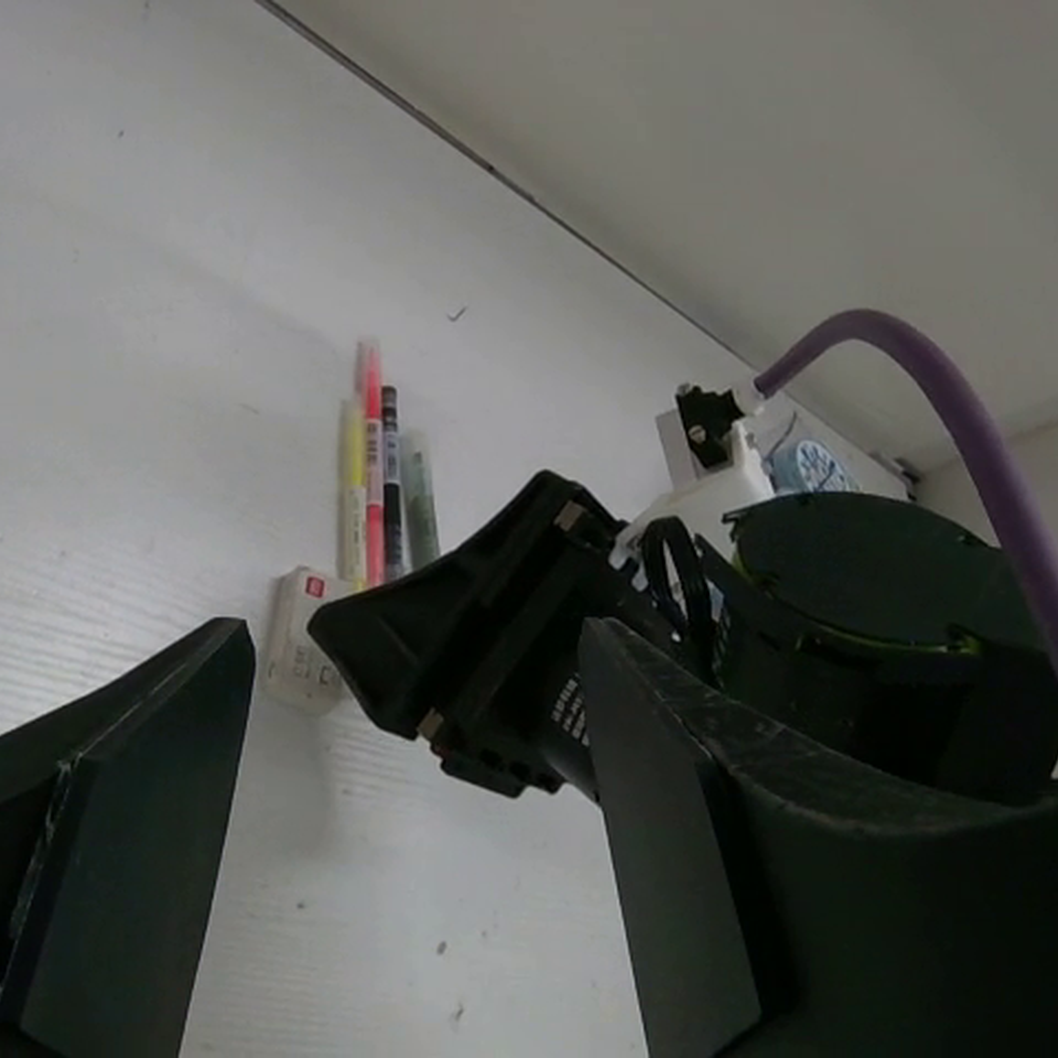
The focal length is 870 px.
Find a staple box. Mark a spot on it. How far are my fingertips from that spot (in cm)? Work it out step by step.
Where the fingertips would meet: at (413, 635), depth: about 14.9 cm
Staple box: at (303, 668), depth: about 35.2 cm
Forward = object depth - fingertip depth = 35.2 - 14.9 = 20.3 cm
Right of the fingertips: about -5.3 cm
Down from the fingertips: about 3.6 cm
Total distance = sqrt(forward^2 + right^2 + down^2) = sqrt(20.3^2 + (-5.3)^2 + 3.6^2) = 21.3 cm
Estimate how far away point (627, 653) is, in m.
0.121
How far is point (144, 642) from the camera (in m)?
0.330
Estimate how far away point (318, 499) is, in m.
0.405
